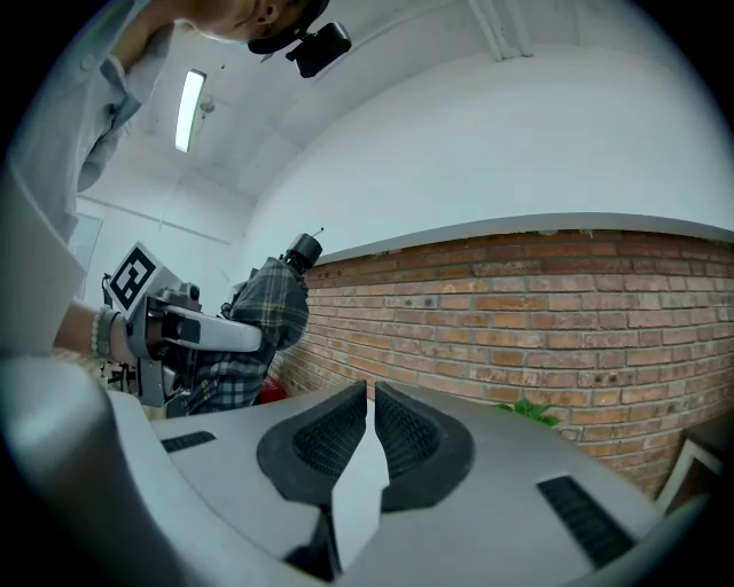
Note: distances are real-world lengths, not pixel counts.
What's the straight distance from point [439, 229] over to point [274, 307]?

Roughly 59.5 centimeters

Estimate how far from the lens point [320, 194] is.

Roughly 115.8 centimeters

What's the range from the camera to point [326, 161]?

Roughly 126.4 centimeters

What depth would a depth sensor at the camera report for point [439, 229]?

Roughly 58.1 centimeters

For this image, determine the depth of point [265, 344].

Roughly 17.5 centimeters

